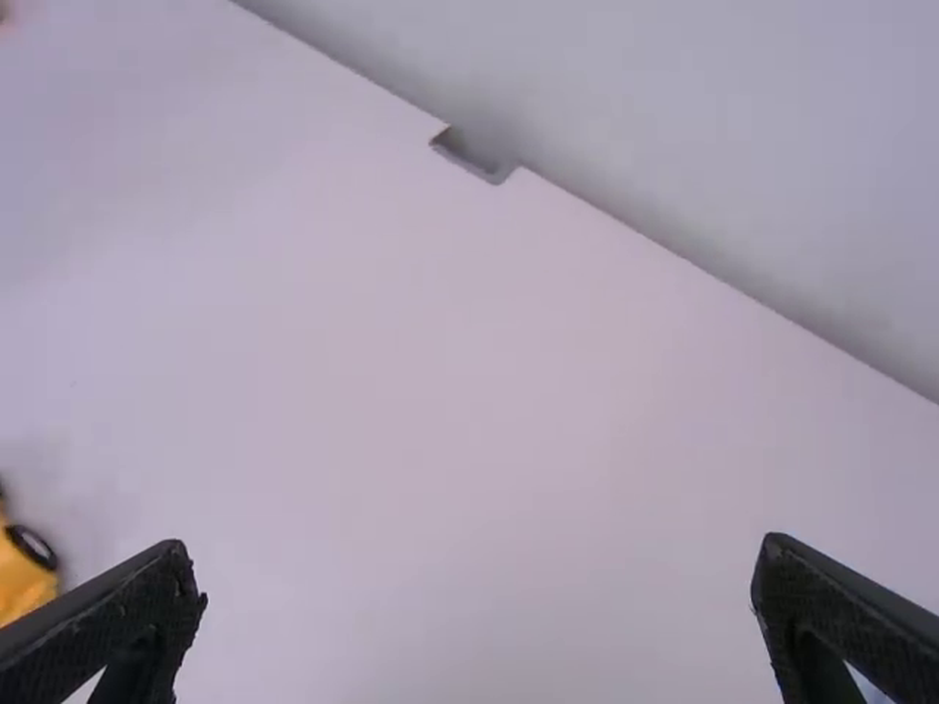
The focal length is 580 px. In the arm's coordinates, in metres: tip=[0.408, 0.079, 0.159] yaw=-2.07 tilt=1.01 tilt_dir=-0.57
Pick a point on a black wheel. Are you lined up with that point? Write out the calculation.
Black wheel: pixel (31, 543)
Spot straight below the gripper: (428, 660)
Gap right in the picture ≈ -0.183 m
Gap up in the picture ≈ 0.046 m
Picture right, in the arm's axes = (cos(yaw), sin(yaw)) = (cos(-2.07), sin(-2.07)) = (-0.479, -0.878)
Picture up, in the arm's axes = (-sin(yaw), cos(yaw)) = (0.878, -0.479)
Move = gap right * picture right + gap up * picture up = -0.183 * (-0.479, -0.878) + 0.046 * (0.878, -0.479) = (0.128, 0.139) m
New position = tip + move = (0.408, 0.079) + (0.128, 0.139) = (0.536, 0.218) m
Length of the move = sqrt(0.128^2 + 0.139^2) = 0.189 m
Lined up (within 0.02 m)? 0.189 >= 0.02, so no
